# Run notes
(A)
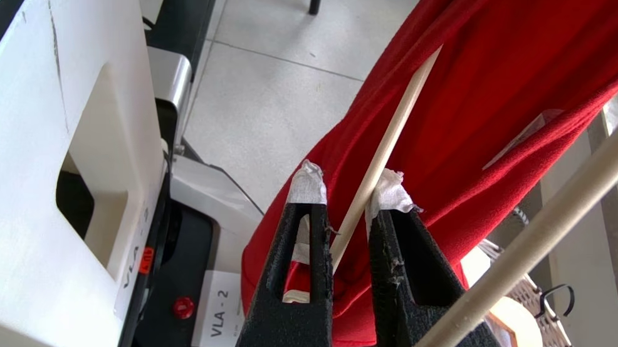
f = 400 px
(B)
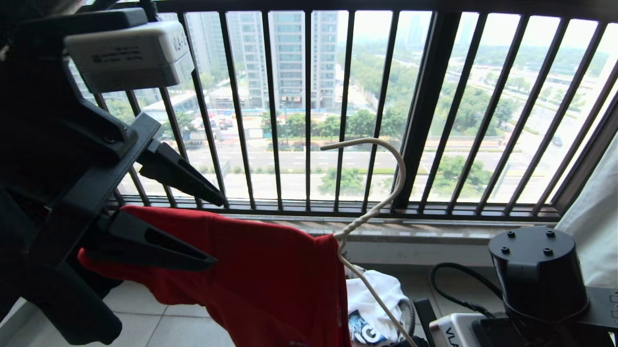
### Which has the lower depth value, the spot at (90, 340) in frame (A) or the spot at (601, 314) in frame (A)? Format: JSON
{"result": "spot at (90, 340) in frame (A)"}

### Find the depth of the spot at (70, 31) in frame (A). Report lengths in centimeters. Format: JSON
{"result_cm": 12.2}

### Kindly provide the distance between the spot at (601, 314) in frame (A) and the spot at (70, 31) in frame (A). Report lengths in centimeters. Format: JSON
{"result_cm": 91.1}

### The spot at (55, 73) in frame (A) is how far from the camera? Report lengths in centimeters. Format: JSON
{"result_cm": 11.7}

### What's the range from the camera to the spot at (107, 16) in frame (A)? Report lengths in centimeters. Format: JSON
{"result_cm": 14.8}

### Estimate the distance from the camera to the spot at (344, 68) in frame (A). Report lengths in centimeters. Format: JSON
{"result_cm": 112.7}

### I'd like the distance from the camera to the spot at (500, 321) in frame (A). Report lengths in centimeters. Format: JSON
{"result_cm": 51.7}

